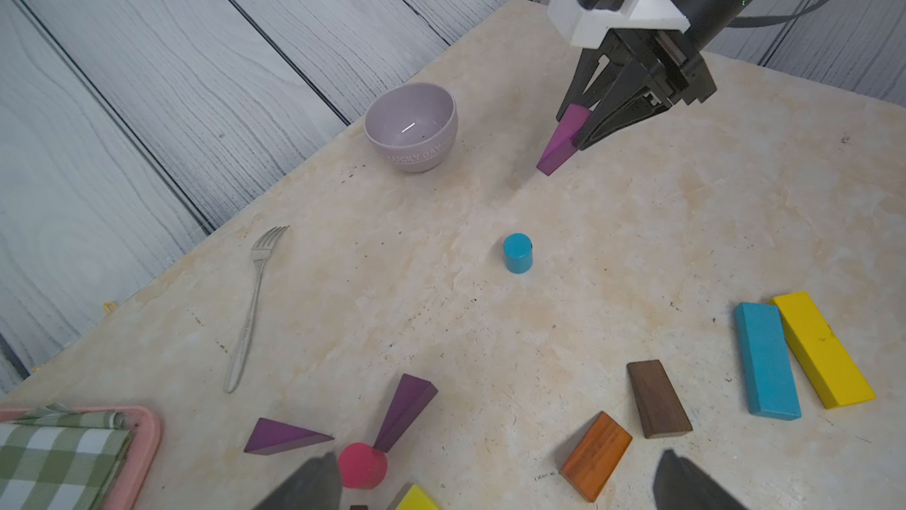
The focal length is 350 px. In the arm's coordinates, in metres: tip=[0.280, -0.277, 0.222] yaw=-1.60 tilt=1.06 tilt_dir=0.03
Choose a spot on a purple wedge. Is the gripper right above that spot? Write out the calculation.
Purple wedge: pixel (557, 151)
Spot straight below the gripper: (514, 501)
Offset right in the picture ≈ 0.053 m
Offset up in the picture ≈ 0.241 m
Picture right, in the arm's axes = (cos(yaw), sin(yaw)) = (cos(-1.60), sin(-1.60)) = (-0.029, -1.000)
Picture up, in the arm's axes = (-sin(yaw), cos(yaw)) = (1.000, -0.029)
Move = offset right × picture right + offset up × picture up = 0.053 × (-0.029, -1.000) + 0.241 × (1.000, -0.029) = (0.239, -0.060) m
New position = tip + move = (0.280, -0.277) + (0.239, -0.060) = (0.519, -0.337) m
Length of the move = √(0.239² + (-0.060)²) = 0.246 m
Lined up (within 0.02 m)? 0.246 ≥ 0.02, so no
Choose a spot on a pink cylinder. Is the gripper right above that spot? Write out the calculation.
Pink cylinder: pixel (362, 466)
Spot straight below the gripper: (514, 501)
Offset right in the picture ≈ -0.113 m
Offset up in the picture ≈ 0.021 m
Picture right, in the arm's axes = (cos(yaw), sin(yaw)) = (cos(-1.60), sin(-1.60)) = (-0.029, -1.000)
Picture up, in the arm's axes = (-sin(yaw), cos(yaw)) = (1.000, -0.029)
Move = offset right × picture right + offset up × picture up = -0.113 × (-0.029, -1.000) + 0.021 × (1.000, -0.029) = (0.024, 0.112) m
New position = tip + move = (0.280, -0.277) + (0.024, 0.112) = (0.304, -0.165) m
Length of the move = √(0.024² + 0.112²) = 0.115 m
Lined up (within 0.02 m)? 0.115 ≥ 0.02, so no
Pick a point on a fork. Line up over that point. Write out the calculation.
Fork: pixel (244, 342)
Spot straight below the gripper: (514, 501)
Offset right in the picture ≈ -0.269 m
Offset up in the picture ≈ 0.129 m
Picture right, in the arm's axes = (cos(yaw), sin(yaw)) = (cos(-1.60), sin(-1.60)) = (-0.029, -1.000)
Picture up, in the arm's axes = (-sin(yaw), cos(yaw)) = (1.000, -0.029)
Move = offset right × picture right + offset up × picture up = -0.269 × (-0.029, -1.000) + 0.129 × (1.000, -0.029) = (0.137, 0.265) m
New position = tip + move = (0.280, -0.277) + (0.137, 0.265) = (0.417, -0.012) m
Length of the move = √(0.137² + 0.265²) = 0.298 m
Lined up before the move (within 0.02 m)? 0.298 ≥ 0.02, so no
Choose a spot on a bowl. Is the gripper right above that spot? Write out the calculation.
Bowl: pixel (411, 154)
Spot straight below the gripper: (514, 501)
Offset right in the picture ≈ -0.102 m
Offset up in the picture ≈ 0.313 m
Picture right, in the arm's axes = (cos(yaw), sin(yaw)) = (cos(-1.60), sin(-1.60)) = (-0.029, -1.000)
Picture up, in the arm's axes = (-sin(yaw), cos(yaw)) = (1.000, -0.029)
Move = offset right × picture right + offset up × picture up = -0.102 × (-0.029, -1.000) + 0.313 × (1.000, -0.029) = (0.316, 0.093) m
New position = tip + move = (0.280, -0.277) + (0.316, 0.093) = (0.596, -0.184) m
Length of the move = √(0.316² + 0.093²) = 0.329 m
Lined up (within 0.02 m)? 0.329 ≥ 0.02, so no
